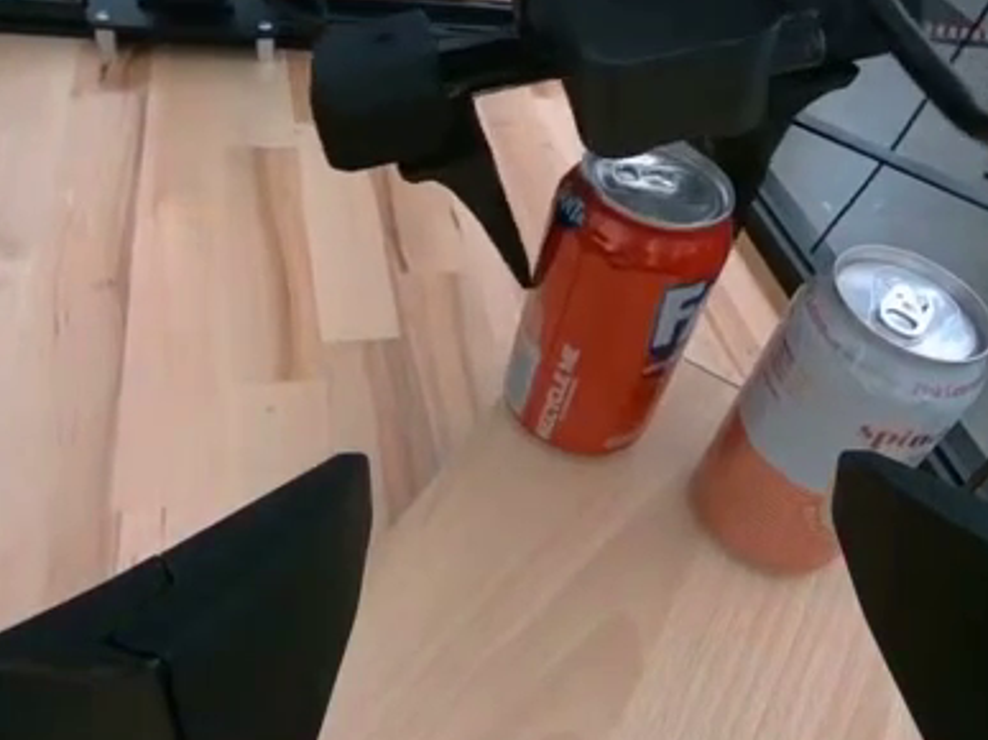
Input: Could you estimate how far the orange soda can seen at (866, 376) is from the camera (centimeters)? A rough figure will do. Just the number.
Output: 26
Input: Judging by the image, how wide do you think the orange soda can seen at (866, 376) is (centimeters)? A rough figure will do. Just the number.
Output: 6
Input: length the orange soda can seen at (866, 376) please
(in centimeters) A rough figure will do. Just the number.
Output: 13
